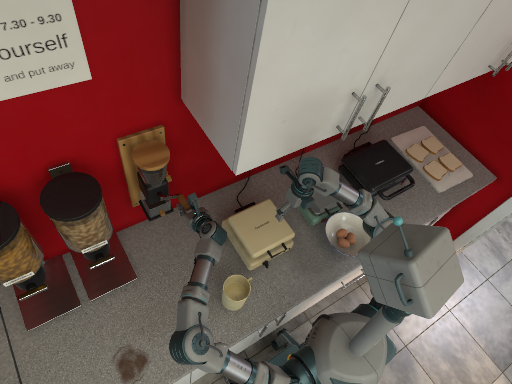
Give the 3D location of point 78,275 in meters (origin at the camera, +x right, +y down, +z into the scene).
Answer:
(-0.670, 0.315, 1.388)

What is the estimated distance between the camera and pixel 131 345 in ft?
4.205

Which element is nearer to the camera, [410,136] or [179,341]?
[179,341]

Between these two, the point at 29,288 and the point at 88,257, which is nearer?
the point at 29,288

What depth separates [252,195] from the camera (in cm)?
171.7

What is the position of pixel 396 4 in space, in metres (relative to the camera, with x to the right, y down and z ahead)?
(0.308, -0.410, 0.805)

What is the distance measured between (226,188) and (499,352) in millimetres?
2171

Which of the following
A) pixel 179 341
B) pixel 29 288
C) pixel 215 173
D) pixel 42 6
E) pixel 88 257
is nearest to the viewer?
pixel 42 6

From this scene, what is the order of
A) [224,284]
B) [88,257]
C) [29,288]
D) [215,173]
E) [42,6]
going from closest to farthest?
1. [42,6]
2. [29,288]
3. [88,257]
4. [224,284]
5. [215,173]

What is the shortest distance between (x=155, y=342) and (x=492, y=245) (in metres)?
2.755

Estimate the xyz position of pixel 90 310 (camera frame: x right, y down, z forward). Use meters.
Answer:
(-0.597, 0.427, 1.325)

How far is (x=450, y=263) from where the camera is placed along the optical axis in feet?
2.383

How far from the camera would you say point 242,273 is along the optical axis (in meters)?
1.494

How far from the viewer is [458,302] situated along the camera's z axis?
2587mm

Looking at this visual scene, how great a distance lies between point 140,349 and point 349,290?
1.615 meters

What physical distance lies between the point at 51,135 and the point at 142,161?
0.248 metres

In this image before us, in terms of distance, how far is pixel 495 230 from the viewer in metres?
3.005

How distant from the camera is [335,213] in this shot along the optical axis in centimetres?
163.0

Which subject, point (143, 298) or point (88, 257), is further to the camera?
point (143, 298)

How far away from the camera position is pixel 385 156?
1.827 meters

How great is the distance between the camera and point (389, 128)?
6.989 feet

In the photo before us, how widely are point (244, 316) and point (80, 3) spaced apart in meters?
1.120

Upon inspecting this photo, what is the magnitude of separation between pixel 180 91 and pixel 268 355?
1.703 m
